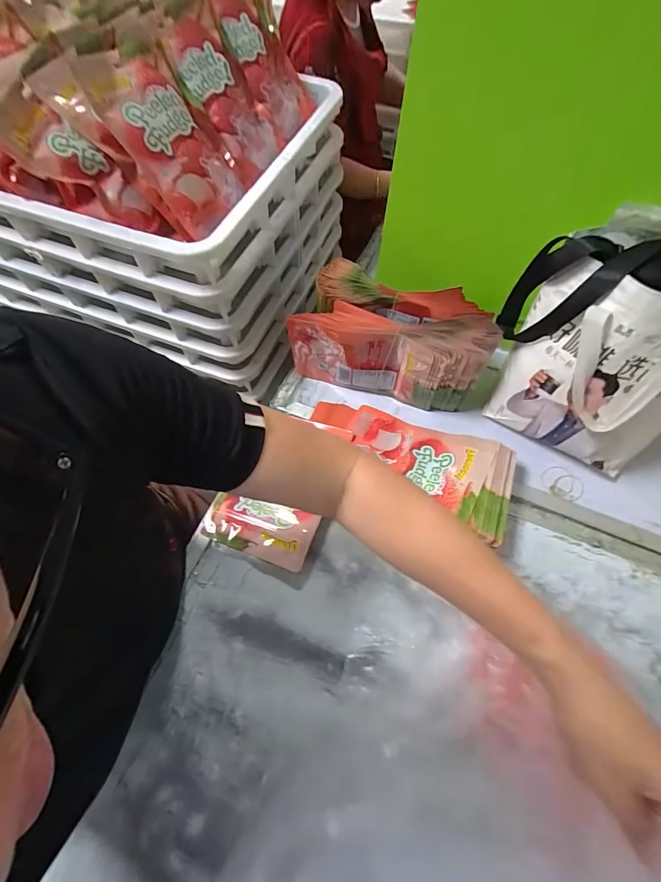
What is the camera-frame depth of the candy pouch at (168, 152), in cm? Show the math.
Opposite edges: (99, 51), (211, 233)
True span parallel to the image plane ≈ 26.9 cm
Span in the image = √((211 − 99)² + (233 − 51)²) = 214 px
Focal length ≈ 390 px
Distance = focal length × true span ÷ span in the image = 390 × 26.9 ÷ 214 = 49.0 cm
